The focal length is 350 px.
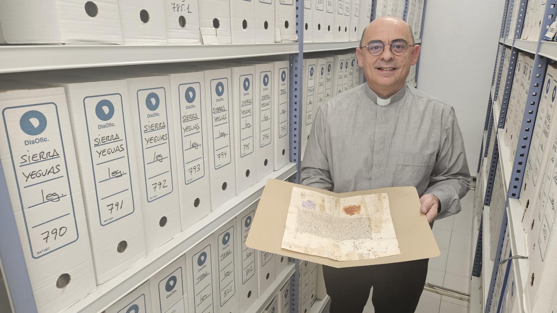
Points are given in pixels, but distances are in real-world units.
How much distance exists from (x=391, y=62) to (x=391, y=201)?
0.55 meters

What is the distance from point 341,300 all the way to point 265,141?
814 mm

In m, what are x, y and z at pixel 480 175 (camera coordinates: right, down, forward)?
(1.91, 0.18, 3.29)

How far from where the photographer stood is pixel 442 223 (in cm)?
313

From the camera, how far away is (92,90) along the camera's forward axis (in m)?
0.63

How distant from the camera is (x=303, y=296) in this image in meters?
1.90

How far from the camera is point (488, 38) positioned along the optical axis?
11.8 ft

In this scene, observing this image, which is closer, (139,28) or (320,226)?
(139,28)

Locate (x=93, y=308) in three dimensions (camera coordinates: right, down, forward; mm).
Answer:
(-352, 289, 663)

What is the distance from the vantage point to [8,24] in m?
0.55

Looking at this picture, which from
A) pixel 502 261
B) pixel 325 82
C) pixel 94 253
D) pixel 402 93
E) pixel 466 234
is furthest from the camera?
pixel 466 234

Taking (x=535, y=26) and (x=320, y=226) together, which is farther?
(x=535, y=26)

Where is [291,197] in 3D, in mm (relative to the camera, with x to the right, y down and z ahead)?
(42, 131, 1109)

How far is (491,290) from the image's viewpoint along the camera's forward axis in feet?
4.59

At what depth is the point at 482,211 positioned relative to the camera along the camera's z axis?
2.32m

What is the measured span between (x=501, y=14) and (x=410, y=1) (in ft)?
3.92

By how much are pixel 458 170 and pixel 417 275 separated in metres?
0.46

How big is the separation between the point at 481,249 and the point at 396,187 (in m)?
1.48

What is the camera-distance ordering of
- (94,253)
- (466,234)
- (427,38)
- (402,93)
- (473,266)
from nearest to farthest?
1. (94,253)
2. (402,93)
3. (473,266)
4. (466,234)
5. (427,38)

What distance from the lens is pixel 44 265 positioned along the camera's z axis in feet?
1.93

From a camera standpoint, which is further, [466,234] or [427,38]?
[427,38]

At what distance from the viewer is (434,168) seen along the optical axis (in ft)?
4.81

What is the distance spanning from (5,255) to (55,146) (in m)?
0.18
